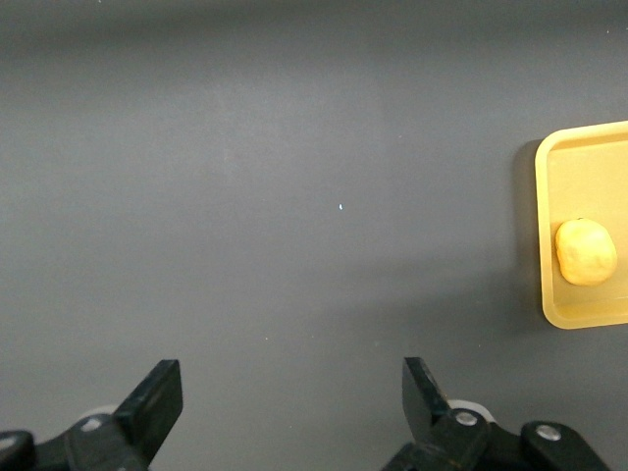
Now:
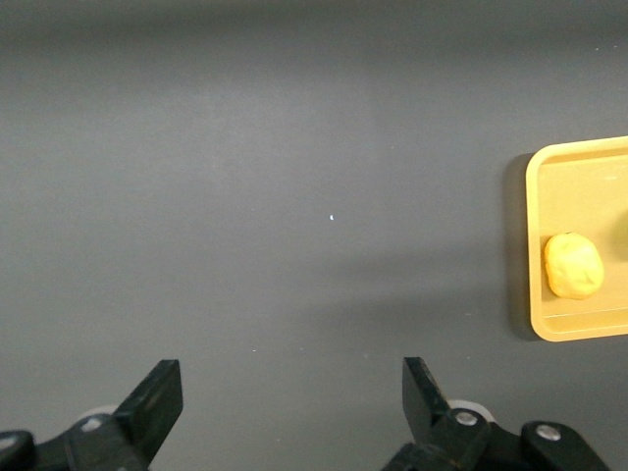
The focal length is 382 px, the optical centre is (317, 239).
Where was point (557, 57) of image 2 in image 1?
[566, 42]
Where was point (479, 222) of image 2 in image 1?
[488, 209]
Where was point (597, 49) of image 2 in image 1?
[606, 32]
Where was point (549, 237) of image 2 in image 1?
[561, 224]
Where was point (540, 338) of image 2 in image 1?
[552, 325]
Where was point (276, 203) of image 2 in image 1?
[286, 194]
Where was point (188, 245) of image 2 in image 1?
[202, 236]
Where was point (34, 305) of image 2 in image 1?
[57, 296]
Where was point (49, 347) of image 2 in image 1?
[71, 336]
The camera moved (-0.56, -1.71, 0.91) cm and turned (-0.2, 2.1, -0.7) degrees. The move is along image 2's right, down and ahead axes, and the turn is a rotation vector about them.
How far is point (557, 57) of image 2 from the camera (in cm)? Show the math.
Match in image 1: (566, 42)
Lens distortion: small
Corrected for the turn = (566, 42) rotated by (0.2, -2.1, 0.7) degrees = (549, 48)
Parallax in y = 48 - 57 = -9 px, too small to triangulate
Depth by eye ≈ 48.6 cm
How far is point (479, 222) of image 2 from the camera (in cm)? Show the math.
Match in image 1: (488, 209)
Lens distortion: small
Corrected for the turn = (488, 209) rotated by (0.2, -2.1, 0.7) degrees = (472, 210)
Parallax in y = 210 - 222 = -12 px
Pixels from centre = 210 - 239 = -29 px
Depth = (focal length * move down - pixels from centre * move ahead) / parallax = (382 * (-1.71) - (-29) * 0.91) / (-12) = (-653.22 - (-26.39)) / (-12) = -626.83 / (-12) = 52.2 cm
